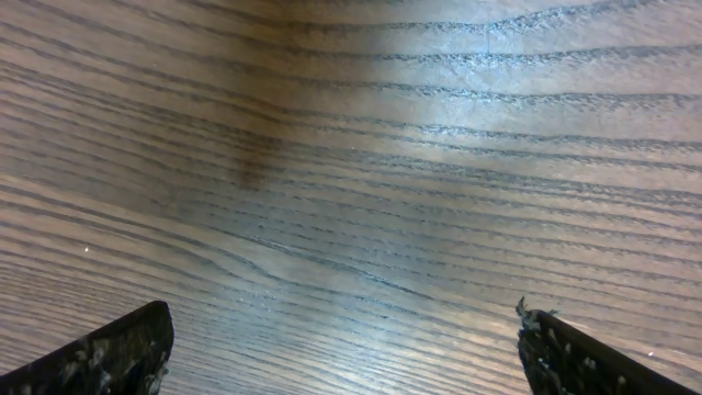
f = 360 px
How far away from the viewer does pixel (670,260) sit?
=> 0.132 m
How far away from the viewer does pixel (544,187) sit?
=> 0.124 m
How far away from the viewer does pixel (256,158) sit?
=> 0.123 m
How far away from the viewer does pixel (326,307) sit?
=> 0.145 m
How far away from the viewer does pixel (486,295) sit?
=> 0.140 m
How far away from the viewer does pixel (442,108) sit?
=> 0.115 m
